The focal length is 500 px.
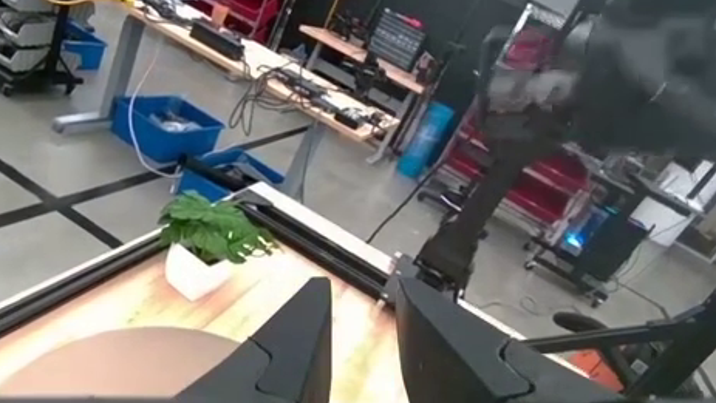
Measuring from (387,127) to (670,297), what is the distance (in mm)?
3199

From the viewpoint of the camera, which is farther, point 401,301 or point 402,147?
point 402,147

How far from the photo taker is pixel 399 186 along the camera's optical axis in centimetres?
433.5

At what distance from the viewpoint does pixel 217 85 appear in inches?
157.99

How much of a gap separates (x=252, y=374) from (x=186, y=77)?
4.115 meters

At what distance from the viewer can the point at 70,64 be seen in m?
2.993

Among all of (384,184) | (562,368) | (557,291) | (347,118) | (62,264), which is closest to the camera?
(562,368)

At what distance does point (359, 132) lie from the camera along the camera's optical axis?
2.123m

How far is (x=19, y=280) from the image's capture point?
1.595 m

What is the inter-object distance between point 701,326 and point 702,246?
448.9 centimetres

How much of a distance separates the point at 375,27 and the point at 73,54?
2.746 metres

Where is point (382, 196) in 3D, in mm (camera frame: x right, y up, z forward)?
(185, 33, 3919)

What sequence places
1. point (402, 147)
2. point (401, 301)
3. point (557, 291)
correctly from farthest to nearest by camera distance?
1. point (402, 147)
2. point (557, 291)
3. point (401, 301)

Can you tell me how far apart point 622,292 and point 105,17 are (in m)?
4.626

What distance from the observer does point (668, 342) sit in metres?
0.758

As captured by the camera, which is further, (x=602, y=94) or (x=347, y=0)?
(x=347, y=0)

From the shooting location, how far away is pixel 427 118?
14.775 ft

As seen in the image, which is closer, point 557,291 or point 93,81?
point 93,81

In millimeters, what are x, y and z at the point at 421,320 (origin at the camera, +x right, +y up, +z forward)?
(11, -21, 87)

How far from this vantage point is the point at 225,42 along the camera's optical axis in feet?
7.515

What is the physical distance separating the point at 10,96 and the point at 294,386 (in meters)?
3.278

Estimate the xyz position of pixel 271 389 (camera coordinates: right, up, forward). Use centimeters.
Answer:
(-1.1, -2.3, 5.9)

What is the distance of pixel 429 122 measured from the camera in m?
4.491
